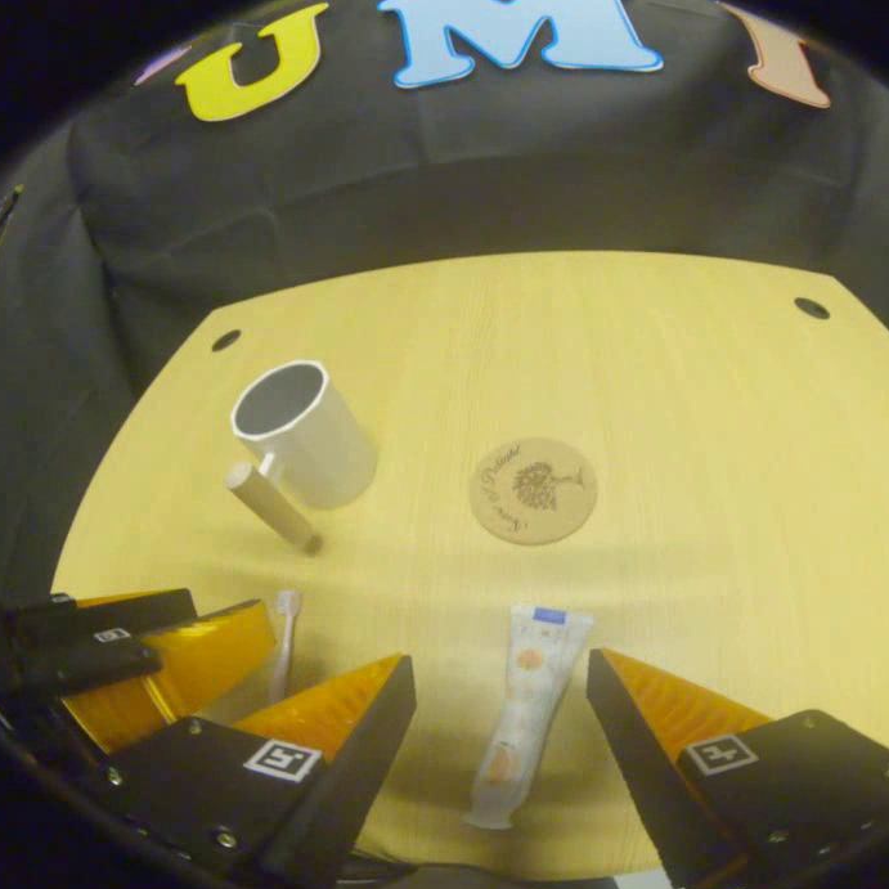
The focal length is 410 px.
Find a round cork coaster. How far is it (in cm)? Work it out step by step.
Position in the image: (531, 483)
Endpoints: (470, 492), (596, 492)
Apparent size = 596 − 470 = 126 px
Physical size ≈ 9.6 cm
Depth = focal length × physical size / apparent size = 410 × 9.6 / 126 = 31.2 cm
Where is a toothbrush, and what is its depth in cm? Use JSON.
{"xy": [286, 605], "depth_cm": 26.0}
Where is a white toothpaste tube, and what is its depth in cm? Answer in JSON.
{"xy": [548, 631], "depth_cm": 22.1}
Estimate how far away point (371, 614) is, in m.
0.264
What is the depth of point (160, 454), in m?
0.387
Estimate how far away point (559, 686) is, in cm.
20.7
